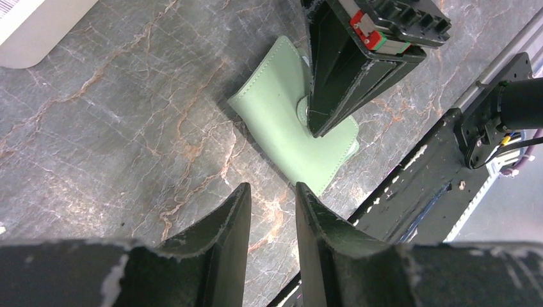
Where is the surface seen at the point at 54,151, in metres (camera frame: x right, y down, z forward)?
(-0.123, -0.001, 0.153)

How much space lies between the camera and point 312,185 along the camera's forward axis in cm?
21.8

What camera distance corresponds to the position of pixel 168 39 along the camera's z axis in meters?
0.179

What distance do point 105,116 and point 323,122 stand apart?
0.140 meters

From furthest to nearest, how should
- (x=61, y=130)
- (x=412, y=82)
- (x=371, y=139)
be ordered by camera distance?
(x=412, y=82) → (x=371, y=139) → (x=61, y=130)

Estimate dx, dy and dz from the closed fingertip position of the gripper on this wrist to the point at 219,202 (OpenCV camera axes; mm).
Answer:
(-38, 16, 50)

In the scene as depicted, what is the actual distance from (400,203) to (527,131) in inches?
10.62

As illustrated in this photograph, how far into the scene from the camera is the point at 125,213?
171 millimetres

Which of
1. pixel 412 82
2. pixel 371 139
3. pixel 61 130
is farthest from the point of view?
pixel 412 82

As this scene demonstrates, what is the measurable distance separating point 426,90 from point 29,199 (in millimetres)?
351

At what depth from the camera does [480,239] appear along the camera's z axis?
36.8 cm

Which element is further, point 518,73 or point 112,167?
point 518,73

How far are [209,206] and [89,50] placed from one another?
0.393ft

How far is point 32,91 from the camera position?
14.8 centimetres

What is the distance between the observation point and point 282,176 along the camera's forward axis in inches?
8.75

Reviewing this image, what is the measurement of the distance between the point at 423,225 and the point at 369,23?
0.839 feet

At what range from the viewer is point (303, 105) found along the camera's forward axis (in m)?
0.212

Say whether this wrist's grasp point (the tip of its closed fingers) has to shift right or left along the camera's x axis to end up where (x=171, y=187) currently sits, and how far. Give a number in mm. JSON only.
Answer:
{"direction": "left", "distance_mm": 67}

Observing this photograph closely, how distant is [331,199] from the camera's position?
0.809ft

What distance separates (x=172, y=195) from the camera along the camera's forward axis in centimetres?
18.3

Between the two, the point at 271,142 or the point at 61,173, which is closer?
the point at 61,173

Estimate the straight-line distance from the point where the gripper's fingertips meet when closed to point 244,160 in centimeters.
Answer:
6.3

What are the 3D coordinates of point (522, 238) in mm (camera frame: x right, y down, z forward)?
(382, 130, 425)

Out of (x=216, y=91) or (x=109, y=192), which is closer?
(x=109, y=192)

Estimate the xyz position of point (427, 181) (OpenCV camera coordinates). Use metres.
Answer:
(0.170, 0.031, 0.309)

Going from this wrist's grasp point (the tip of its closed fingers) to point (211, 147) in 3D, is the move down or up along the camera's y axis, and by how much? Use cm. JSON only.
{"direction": "up", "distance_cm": 2.3}
